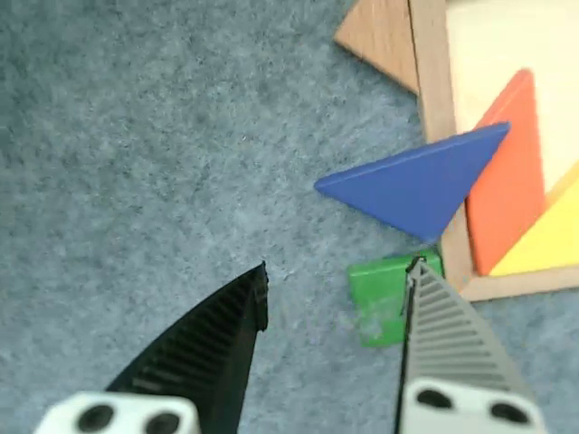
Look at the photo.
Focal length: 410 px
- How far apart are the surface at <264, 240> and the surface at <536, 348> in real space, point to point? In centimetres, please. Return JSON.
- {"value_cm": 12.2}
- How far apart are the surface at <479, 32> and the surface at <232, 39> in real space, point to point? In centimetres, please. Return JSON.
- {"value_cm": 8.2}
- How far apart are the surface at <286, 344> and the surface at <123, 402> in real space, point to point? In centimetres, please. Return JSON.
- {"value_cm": 11.7}
